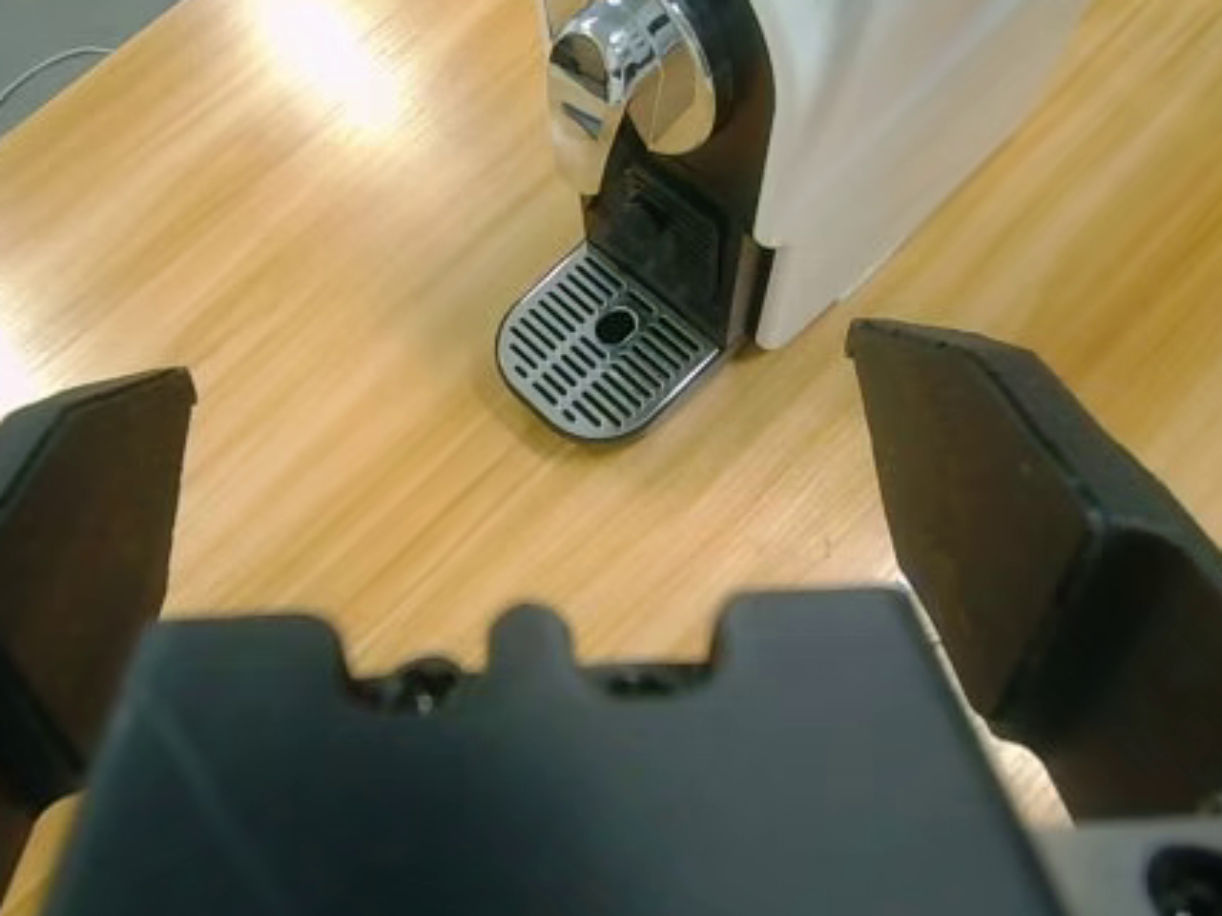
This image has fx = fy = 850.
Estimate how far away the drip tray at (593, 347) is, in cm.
39.3
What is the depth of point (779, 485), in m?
0.364
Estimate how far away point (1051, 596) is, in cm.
8.1
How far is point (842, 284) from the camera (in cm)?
37.1
